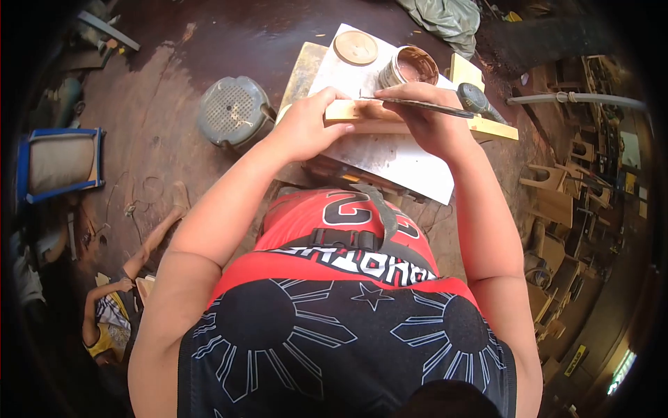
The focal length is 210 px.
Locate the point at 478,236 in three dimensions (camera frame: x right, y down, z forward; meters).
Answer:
(0.203, 0.027, 0.259)

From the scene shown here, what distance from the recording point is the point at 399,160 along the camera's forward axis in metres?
0.539

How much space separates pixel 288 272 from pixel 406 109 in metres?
0.230

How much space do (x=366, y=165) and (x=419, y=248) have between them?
30.1cm

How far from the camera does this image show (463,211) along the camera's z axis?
0.916ft

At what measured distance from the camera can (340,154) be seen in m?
0.507

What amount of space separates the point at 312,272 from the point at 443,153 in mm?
217

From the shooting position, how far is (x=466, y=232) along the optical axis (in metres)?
0.284

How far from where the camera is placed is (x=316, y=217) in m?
0.290

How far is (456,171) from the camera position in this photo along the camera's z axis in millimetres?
253

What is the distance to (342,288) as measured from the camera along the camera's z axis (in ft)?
0.628

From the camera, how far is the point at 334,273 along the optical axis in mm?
201

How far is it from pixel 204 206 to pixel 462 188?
0.364 meters

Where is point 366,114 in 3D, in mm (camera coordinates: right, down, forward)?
(48, -167, 317)

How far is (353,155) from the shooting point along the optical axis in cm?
51.2

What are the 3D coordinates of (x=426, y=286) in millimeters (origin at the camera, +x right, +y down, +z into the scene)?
(94, 73, 202)
